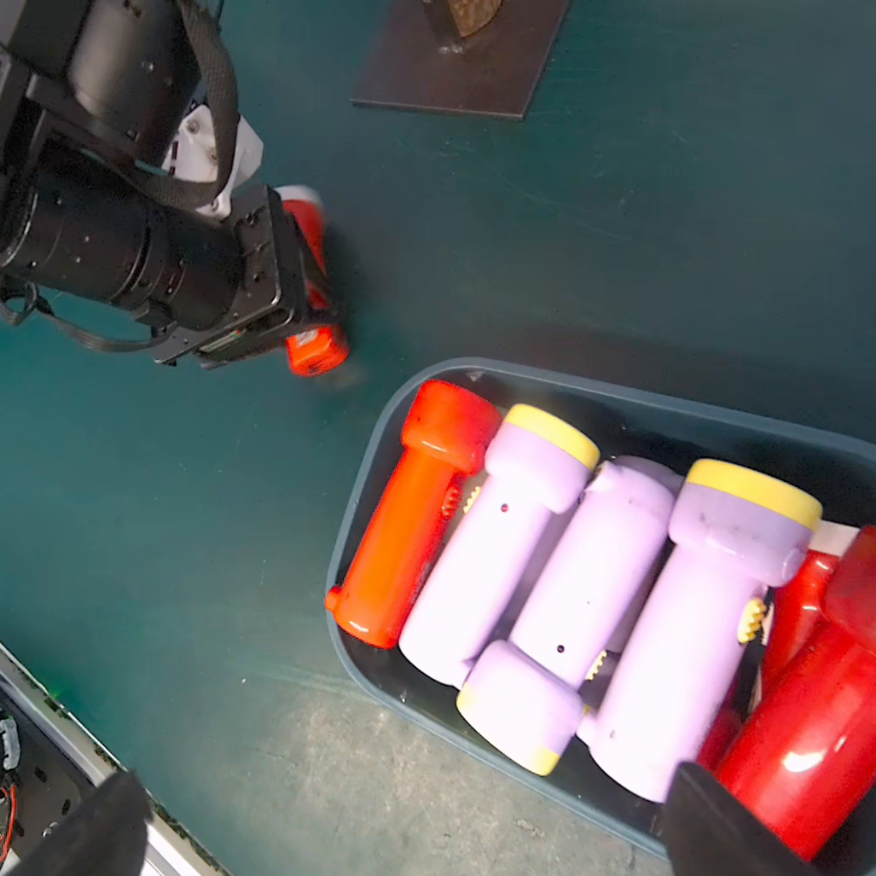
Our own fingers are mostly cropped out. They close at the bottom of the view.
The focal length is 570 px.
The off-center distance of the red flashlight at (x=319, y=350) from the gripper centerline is 46 millimetres to the left.
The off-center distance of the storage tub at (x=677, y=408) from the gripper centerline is 123 millimetres to the right.
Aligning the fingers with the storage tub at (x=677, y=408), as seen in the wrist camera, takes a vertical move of 6 millimetres up.
